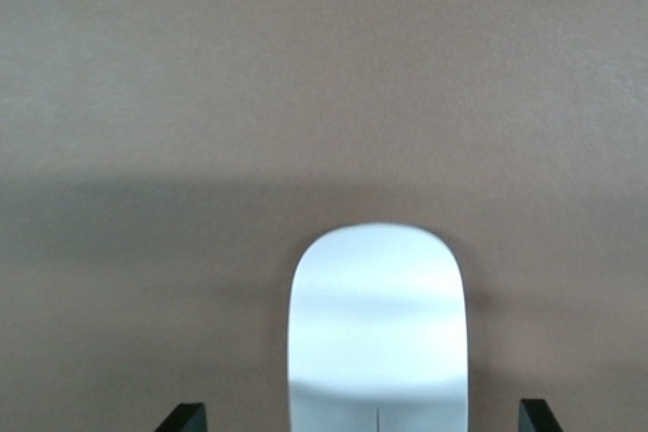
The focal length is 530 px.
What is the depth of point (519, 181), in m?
0.175
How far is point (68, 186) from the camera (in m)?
0.178
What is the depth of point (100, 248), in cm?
18.0
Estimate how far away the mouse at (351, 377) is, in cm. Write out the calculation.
Real size ≈ 5.9 cm
Edges: (287, 377), (467, 377)
Apparent size = 467 - 287 = 180 px
Depth = focal length × real size / apparent size = 530 × 5.9 / 180 = 17.4 cm
